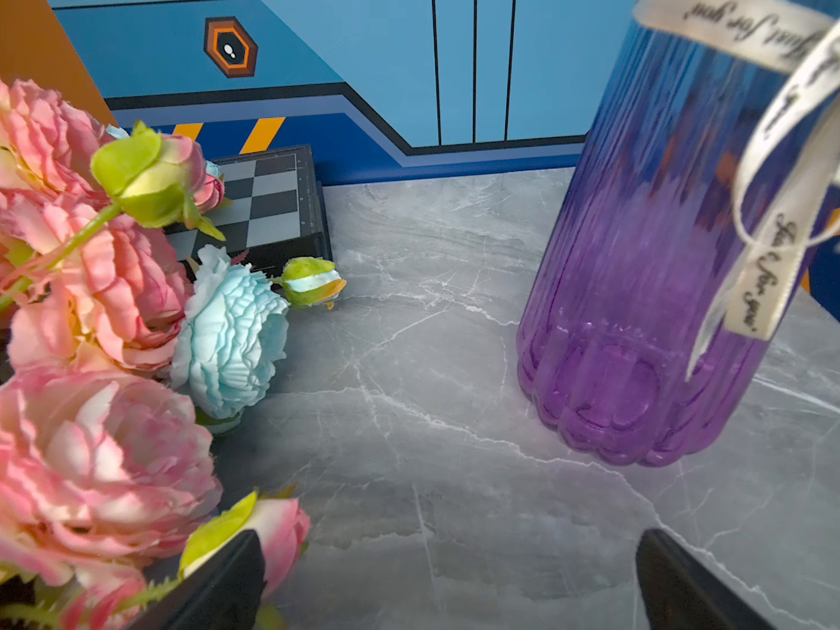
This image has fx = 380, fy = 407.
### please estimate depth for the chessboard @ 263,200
0.306m

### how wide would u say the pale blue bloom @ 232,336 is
0.048m

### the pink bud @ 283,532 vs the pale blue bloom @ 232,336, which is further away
the pale blue bloom

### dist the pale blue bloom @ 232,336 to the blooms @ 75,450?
0.063m

